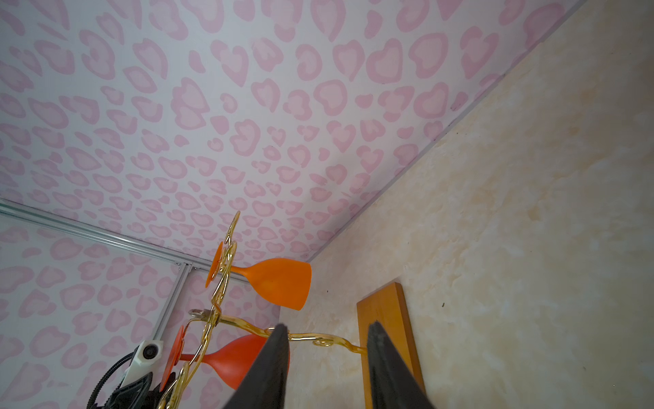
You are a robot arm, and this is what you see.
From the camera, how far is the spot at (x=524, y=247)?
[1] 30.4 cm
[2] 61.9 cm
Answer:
[1]
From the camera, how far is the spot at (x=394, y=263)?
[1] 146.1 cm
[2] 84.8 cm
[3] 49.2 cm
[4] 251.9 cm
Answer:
[3]
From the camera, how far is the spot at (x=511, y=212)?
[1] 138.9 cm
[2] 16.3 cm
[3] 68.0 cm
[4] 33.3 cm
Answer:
[4]
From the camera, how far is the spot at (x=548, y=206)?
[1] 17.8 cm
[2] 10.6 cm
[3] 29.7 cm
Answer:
[3]
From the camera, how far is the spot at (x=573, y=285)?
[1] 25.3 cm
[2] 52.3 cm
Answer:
[1]
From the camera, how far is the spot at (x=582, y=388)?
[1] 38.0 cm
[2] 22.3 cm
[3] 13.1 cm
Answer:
[2]
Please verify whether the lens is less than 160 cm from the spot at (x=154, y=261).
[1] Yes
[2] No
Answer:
[1]
